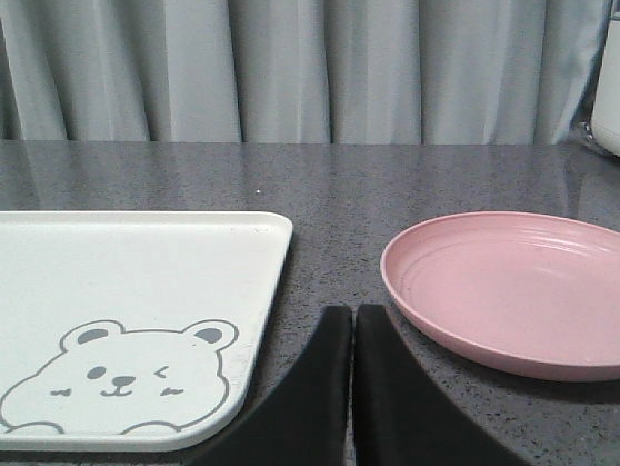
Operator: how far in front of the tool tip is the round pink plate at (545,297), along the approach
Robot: Around 22.1 centimetres forward.
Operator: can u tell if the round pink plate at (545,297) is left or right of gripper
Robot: From what I can see, right.
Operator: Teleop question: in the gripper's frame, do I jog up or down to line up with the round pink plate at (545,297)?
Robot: You'd move down.
